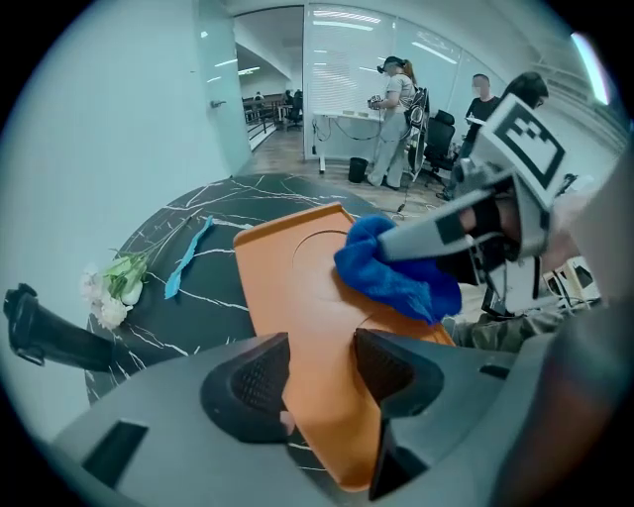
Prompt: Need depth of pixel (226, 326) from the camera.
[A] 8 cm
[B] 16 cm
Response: [B] 16 cm

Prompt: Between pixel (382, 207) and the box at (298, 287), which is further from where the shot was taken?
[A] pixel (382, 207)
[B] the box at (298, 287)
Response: [A] pixel (382, 207)

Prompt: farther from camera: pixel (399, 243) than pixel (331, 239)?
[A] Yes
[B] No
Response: [B] No

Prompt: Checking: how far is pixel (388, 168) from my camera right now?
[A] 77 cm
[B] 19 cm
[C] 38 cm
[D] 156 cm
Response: [D] 156 cm

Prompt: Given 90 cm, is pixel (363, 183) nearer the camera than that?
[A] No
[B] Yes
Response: [A] No

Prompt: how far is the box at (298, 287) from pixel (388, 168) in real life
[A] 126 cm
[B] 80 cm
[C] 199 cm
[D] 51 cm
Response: [C] 199 cm

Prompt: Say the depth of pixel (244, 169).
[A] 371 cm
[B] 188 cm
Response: [B] 188 cm

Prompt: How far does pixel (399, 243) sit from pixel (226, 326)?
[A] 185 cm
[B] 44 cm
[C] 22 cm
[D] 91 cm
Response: [C] 22 cm

